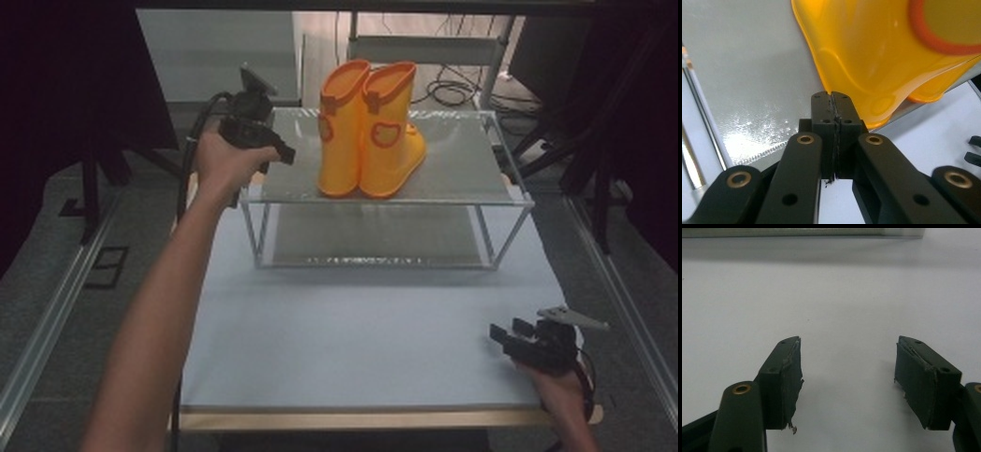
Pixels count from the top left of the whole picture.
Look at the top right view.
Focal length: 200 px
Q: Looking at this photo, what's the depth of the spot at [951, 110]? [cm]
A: 49.4 cm
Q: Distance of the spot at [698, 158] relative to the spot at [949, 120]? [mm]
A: 512 mm
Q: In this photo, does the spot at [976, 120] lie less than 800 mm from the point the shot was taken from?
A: Yes
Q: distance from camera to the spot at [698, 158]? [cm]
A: 29.8 cm
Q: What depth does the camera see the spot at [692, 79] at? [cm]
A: 33.2 cm
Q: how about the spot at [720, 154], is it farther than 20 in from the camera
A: No
